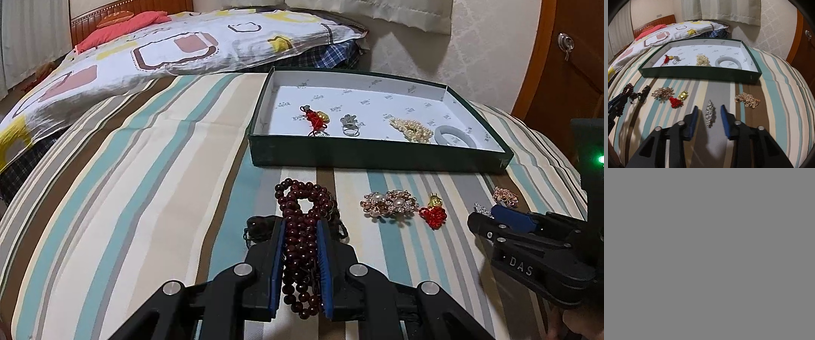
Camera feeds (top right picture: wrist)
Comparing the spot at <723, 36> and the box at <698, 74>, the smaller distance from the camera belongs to the box at <698, 74>.
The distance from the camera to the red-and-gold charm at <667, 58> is 226mm.
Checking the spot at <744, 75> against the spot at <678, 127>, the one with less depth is the spot at <678, 127>.
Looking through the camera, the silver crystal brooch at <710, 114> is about 122mm away.
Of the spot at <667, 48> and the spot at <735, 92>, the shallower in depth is the spot at <735, 92>.
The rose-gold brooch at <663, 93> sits 139mm from the camera.
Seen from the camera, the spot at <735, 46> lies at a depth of 280mm.
